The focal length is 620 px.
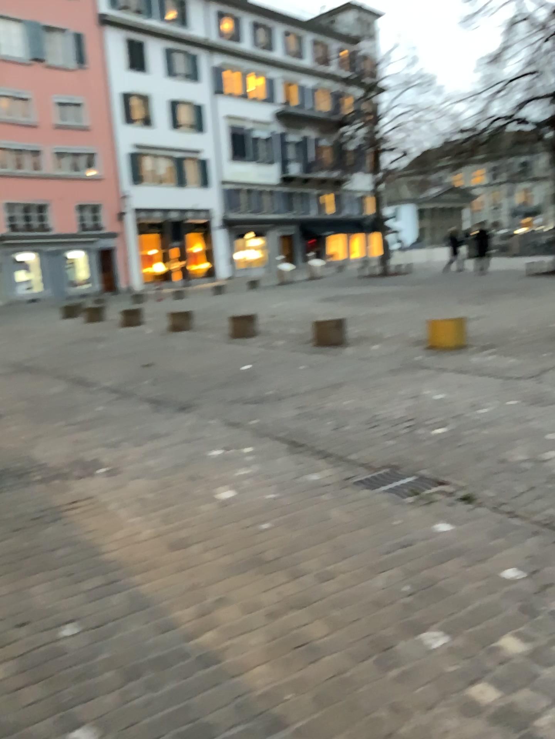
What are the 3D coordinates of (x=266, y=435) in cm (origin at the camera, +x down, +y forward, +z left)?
(60, 495, 8)

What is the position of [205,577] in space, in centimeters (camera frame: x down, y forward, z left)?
(98, 280, 32)

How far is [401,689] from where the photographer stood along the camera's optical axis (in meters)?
1.98

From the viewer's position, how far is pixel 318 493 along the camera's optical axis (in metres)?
3.77

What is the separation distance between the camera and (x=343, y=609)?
2471 millimetres

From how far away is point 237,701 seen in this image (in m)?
1.95

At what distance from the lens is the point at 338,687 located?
2.01m

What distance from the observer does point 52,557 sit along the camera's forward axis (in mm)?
3068

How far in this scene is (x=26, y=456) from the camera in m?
4.66

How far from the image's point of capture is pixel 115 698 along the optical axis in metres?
2.00

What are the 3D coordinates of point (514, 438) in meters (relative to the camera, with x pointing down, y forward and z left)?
(0.56, 4.48, -1.73)

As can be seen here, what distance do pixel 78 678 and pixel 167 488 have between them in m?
1.84

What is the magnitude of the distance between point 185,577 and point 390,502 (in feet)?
4.36

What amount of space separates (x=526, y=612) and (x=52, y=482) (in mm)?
3020

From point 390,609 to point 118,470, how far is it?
2.42 metres

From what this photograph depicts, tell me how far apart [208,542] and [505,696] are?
1621mm

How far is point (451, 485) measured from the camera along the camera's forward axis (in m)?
3.77
